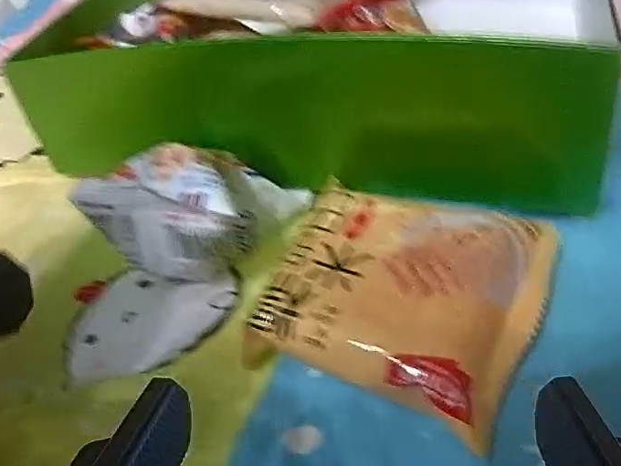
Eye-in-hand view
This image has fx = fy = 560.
Prompt: If a pan meant to centre the orange packet seen at (416,306) went the right way but far too far, which edge of the view would the orange packet seen at (416,306) drift toward, right or left? Format: JSON
Response: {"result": "left"}

Prompt: Shifting the orange packet seen at (416,306) which way, right or left in the camera view, would widen the horizontal gap between it and the crumpled silver packet seen at (179,210)? Format: JSON
Response: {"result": "right"}

